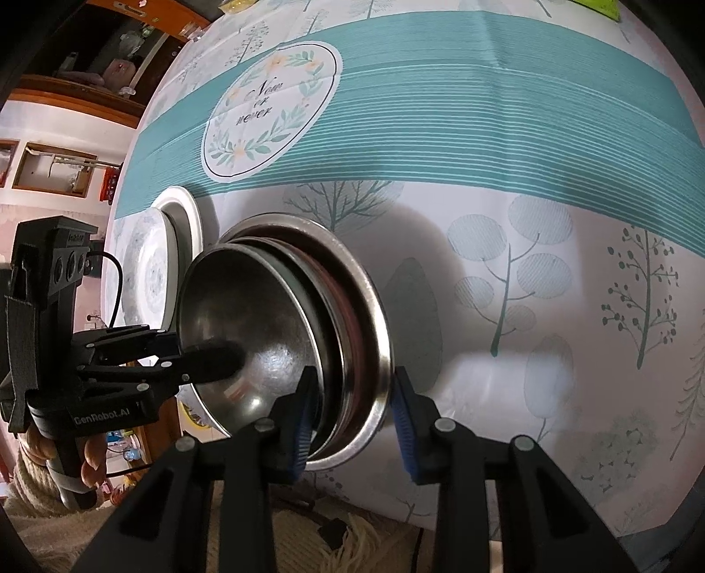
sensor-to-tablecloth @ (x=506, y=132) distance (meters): 0.134
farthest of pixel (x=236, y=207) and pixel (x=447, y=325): pixel (x=236, y=207)
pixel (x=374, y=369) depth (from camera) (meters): 0.115
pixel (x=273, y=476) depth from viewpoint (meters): 0.064
